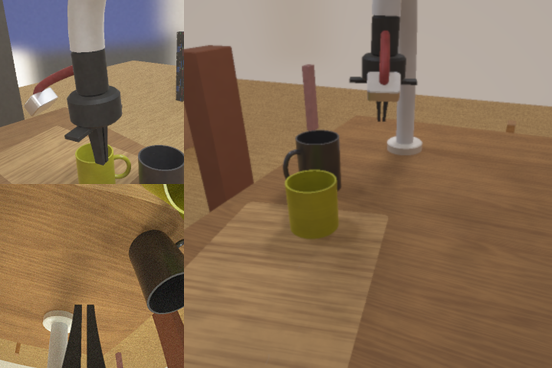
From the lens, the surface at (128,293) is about 35.3 centimetres away.
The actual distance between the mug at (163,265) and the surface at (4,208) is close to 24.3 centimetres.
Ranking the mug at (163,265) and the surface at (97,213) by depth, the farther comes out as the surface at (97,213).
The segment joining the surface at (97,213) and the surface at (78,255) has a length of 8.4 centimetres.
